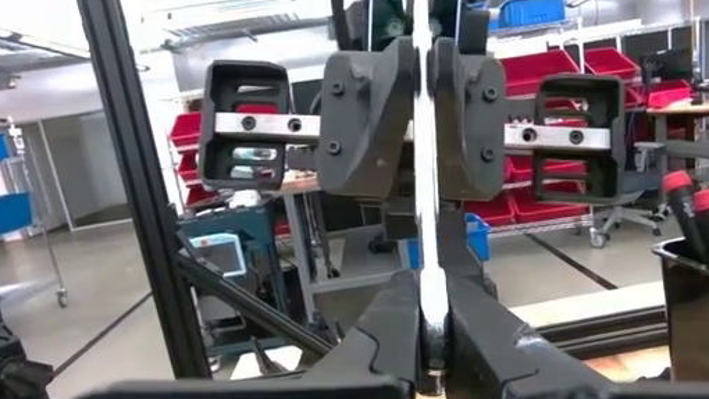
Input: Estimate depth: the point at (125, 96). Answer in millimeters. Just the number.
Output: 516
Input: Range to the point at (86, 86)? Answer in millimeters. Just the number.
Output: 4395
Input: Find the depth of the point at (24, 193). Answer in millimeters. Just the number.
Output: 3667
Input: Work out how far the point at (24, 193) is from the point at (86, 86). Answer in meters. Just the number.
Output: 1.256
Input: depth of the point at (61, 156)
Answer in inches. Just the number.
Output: 184.7
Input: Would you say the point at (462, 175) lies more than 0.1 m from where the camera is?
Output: Yes
